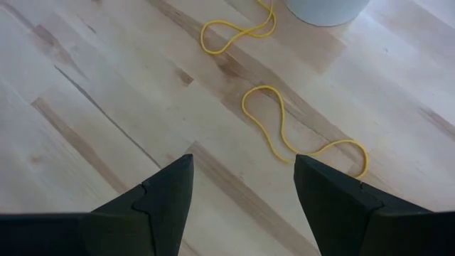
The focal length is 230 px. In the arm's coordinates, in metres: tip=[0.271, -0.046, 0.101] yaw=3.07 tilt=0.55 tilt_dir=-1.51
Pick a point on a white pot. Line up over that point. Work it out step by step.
White pot: at (323, 13)
Going straight down, the gripper lands at: (247, 168)
Offset right in the picture: about 0.074 m
Offset up in the picture: about 0.146 m
Picture right, in the arm's axes = (cos(yaw), sin(yaw)) = (cos(3.07), sin(3.07)) = (-0.997, 0.072)
Picture up, in the arm's axes = (-sin(yaw), cos(yaw)) = (-0.072, -0.997)
Move = offset right * picture right + offset up * picture up = 0.074 * (-0.997, 0.072) + 0.146 * (-0.072, -0.997) = (-0.084, -0.140) m
Target = tip + move = (0.271, -0.046) + (-0.084, -0.140) = (0.187, -0.186) m
Length of the move = sqrt((-0.084)^2 + (-0.140)^2) = 0.163 m
Lined up already (within 0.02 m)? 0.163 >= 0.02, so no
